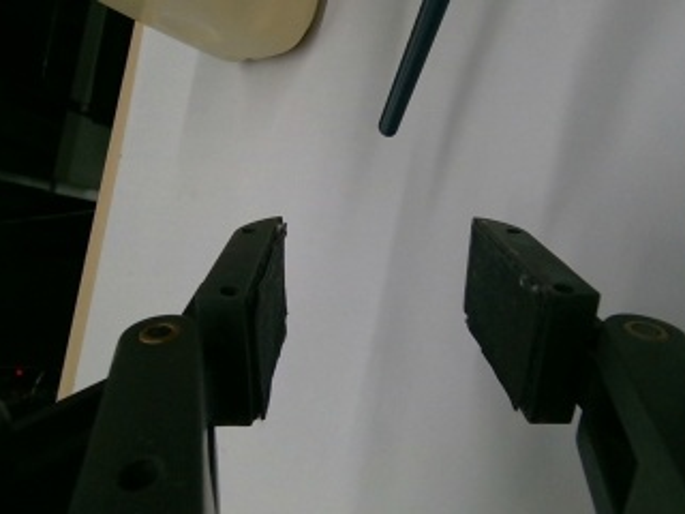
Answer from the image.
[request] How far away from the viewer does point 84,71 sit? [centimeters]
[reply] Roughly 127.2 cm from the viewpoint.
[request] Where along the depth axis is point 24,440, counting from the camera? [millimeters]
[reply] It's roughly 64 mm from the lens.
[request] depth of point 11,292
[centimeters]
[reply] I'd say 167.3 cm.
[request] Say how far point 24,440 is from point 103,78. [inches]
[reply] I get 50.1 in.
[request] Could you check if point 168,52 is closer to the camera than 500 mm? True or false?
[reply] true
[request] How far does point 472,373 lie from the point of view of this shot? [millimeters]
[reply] 152 mm from the camera.
